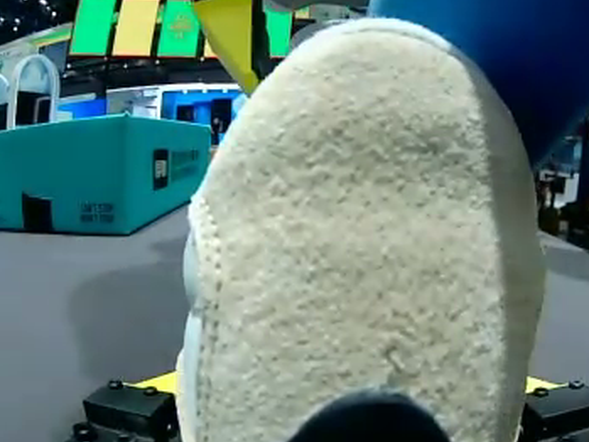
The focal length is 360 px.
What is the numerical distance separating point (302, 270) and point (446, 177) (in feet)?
0.10

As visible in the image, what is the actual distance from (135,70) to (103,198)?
17.881ft

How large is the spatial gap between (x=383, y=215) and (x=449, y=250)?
0.01m

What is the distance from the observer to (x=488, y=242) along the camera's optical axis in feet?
0.19

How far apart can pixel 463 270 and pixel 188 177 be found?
595 mm

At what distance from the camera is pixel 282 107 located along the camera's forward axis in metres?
0.07

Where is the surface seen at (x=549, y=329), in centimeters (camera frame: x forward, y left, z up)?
(18.6, -16.8, -7.3)

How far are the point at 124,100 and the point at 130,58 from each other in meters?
0.67

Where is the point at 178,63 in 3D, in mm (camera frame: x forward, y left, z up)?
(4871, 1850, 2374)

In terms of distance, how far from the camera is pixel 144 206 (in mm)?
435

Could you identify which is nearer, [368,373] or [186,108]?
[368,373]

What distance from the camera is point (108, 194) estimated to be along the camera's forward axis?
384mm

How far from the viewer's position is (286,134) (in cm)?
6.4

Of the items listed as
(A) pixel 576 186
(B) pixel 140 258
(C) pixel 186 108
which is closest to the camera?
(B) pixel 140 258

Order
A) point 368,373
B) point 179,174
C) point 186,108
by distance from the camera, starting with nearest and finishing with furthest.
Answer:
point 368,373
point 179,174
point 186,108

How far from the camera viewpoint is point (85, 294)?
0.24 metres

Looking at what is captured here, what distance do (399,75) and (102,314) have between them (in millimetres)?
230

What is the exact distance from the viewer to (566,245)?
412 millimetres

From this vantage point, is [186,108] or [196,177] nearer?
[196,177]

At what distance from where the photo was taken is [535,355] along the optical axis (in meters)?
0.16

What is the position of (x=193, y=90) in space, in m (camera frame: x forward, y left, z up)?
(4.664, 1.475, 1.821)

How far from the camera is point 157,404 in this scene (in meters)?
0.08

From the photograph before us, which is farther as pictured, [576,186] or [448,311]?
[576,186]
